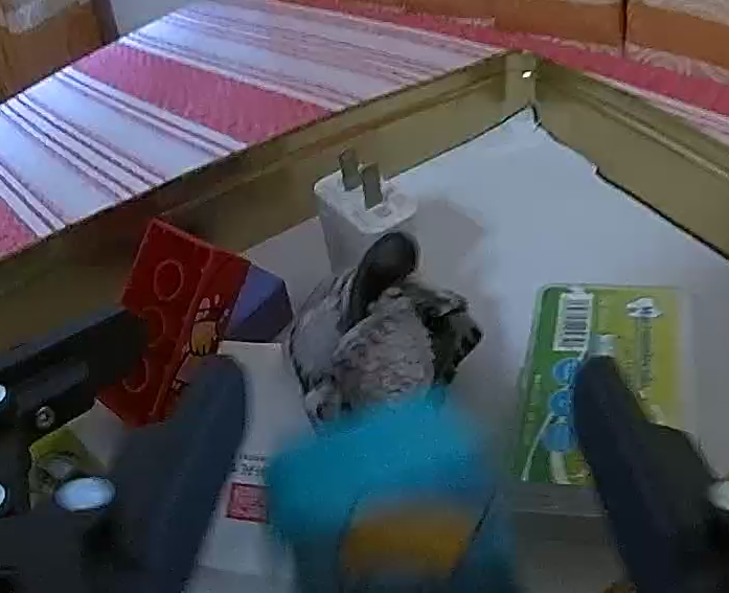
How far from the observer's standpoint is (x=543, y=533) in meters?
0.164

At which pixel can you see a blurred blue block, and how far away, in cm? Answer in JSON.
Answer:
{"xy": [401, 538], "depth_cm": 10.7}

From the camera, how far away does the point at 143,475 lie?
8.2 cm

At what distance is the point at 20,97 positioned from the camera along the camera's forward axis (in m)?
0.450

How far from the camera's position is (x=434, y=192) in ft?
0.896

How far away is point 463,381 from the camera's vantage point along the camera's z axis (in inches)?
8.19

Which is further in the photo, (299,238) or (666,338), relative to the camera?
(299,238)

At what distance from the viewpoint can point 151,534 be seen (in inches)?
2.88

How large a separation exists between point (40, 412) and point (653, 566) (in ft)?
0.366

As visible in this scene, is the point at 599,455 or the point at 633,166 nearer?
the point at 599,455

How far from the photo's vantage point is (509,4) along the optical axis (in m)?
0.390

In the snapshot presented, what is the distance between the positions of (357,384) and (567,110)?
0.182 metres

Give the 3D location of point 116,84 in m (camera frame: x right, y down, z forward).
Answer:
(-0.187, -0.152, 0.434)

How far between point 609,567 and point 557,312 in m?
0.078

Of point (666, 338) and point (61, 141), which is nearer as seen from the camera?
point (666, 338)

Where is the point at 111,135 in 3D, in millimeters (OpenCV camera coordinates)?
(-161, -97, 375)

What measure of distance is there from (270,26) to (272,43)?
39 millimetres

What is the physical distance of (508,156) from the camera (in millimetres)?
286

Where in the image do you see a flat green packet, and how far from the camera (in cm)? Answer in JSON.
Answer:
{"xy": [553, 390], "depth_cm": 16.9}
